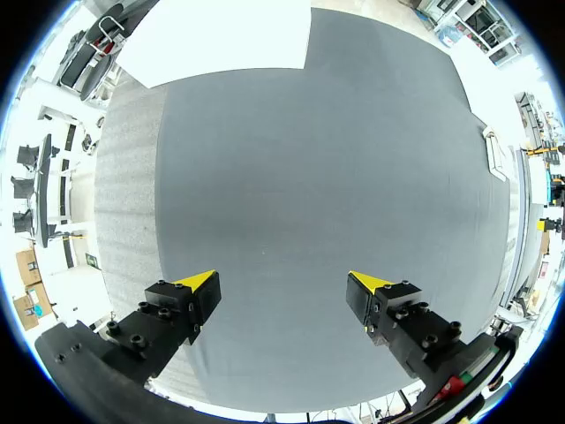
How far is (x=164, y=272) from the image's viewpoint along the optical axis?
1.047 feet

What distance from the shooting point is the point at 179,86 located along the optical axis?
0.298 meters

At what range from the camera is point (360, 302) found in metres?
0.088

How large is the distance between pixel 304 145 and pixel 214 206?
186 mm

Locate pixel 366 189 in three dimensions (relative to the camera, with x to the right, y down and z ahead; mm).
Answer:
(151, -37, 308)

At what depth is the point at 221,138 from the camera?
306 mm

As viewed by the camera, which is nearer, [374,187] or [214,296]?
[214,296]

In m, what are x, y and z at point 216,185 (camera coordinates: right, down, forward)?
(-0.114, -0.043, 0.310)

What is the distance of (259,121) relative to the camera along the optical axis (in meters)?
0.304

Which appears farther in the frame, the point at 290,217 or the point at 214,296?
the point at 290,217

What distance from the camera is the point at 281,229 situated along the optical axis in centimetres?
31.3

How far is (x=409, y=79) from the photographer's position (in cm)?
29.5

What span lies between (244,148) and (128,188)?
286 mm

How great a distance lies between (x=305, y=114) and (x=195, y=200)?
0.822ft

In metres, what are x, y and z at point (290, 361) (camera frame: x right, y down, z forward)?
(0.020, 0.347, 0.326)

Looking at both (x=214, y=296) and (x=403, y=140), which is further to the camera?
(x=403, y=140)

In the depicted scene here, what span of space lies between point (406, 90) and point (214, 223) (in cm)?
51.2

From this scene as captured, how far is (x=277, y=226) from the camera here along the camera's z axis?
0.312 m

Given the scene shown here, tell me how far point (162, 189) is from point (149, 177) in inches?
1.92

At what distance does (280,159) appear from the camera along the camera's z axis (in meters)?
0.307

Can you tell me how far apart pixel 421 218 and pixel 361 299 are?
0.332 meters
